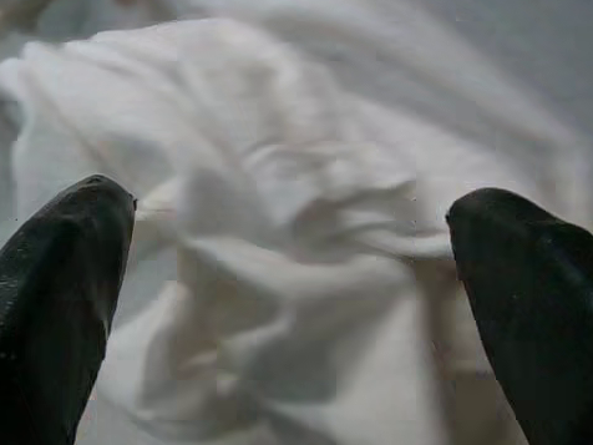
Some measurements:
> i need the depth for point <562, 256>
7.6 centimetres
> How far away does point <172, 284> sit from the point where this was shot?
11.7 centimetres
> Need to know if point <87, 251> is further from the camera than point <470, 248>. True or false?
false
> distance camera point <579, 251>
7.6 centimetres
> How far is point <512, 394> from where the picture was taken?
8.6 centimetres
